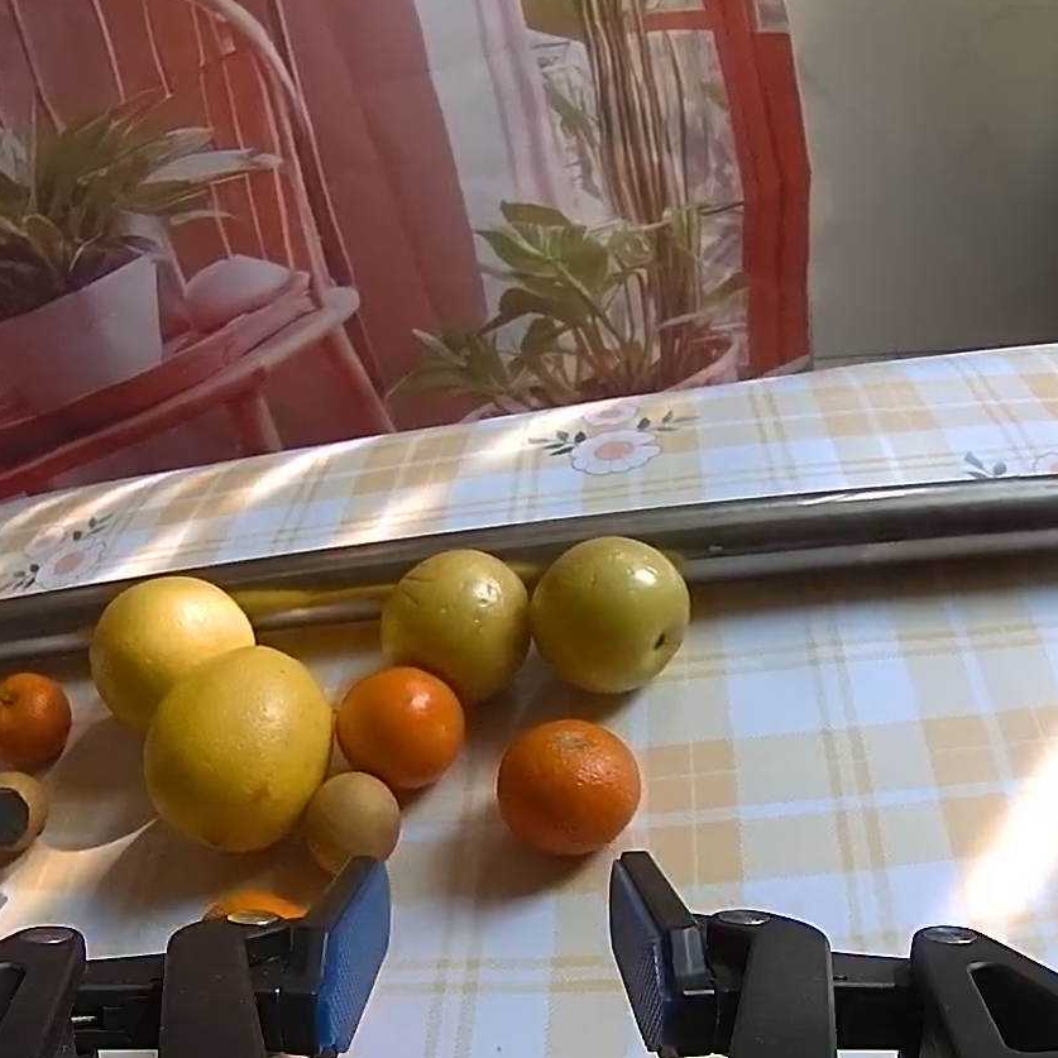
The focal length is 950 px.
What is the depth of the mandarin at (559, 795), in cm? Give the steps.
Real size: about 3.7 cm
Opposite edges: (517, 838), (618, 737)
Size in the image = sqrt((618 - 517)^2 + (838 - 737)^2) = 143 px
Distance = focal length * real size / size in the image = 950 * 3.7 / 143 = 24.6 cm
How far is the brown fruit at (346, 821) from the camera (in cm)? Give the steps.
Real size: about 2.9 cm
Opposite edges: (300, 838), (398, 803)
Size in the image = sqrt((398 - 300)^2 + (838 - 803)^2) = 104 px
Distance = focal length * real size / size in the image = 950 * 2.9 / 104 = 26.5 cm
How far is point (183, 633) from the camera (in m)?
0.29
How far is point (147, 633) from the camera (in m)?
0.28
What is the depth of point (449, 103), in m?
0.66
